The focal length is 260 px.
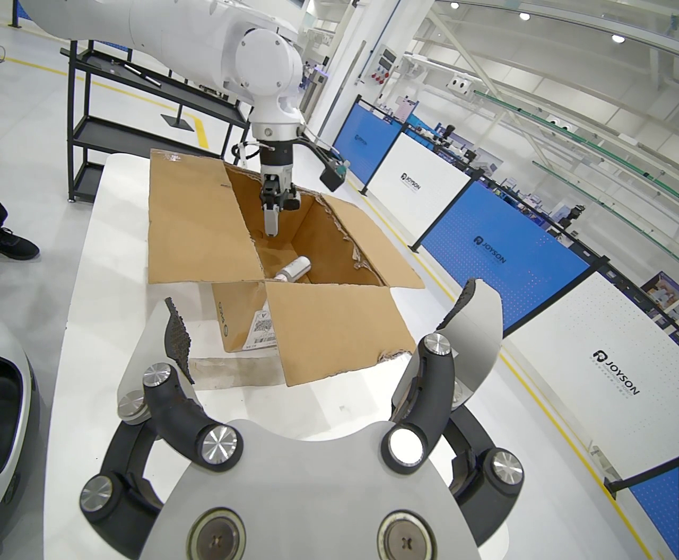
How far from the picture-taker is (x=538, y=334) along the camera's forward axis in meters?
2.292

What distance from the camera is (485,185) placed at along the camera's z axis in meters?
2.827

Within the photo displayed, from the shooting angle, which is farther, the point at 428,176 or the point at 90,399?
the point at 428,176

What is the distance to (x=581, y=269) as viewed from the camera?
81.59 inches

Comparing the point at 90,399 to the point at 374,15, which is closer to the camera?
the point at 90,399

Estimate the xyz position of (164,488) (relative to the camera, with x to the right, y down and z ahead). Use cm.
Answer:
(-16.1, 22.0, 27.2)

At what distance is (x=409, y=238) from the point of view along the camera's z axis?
11.740ft

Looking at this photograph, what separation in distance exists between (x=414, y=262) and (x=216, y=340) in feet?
9.789

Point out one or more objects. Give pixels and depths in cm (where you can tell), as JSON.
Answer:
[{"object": "box", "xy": [211, 233], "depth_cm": 32.7}, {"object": "bottle", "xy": [296, 267]}]

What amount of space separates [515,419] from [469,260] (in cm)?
165.6

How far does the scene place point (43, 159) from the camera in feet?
4.973

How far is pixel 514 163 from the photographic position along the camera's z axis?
16.206ft

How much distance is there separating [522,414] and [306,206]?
236.5 cm

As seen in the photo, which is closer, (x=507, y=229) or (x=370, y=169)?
(x=507, y=229)

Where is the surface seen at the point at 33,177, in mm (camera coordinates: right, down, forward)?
(-1584, -580, 1401)

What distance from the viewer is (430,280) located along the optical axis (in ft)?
9.581

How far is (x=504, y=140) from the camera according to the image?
5.089 metres

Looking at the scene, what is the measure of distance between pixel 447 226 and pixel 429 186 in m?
0.612
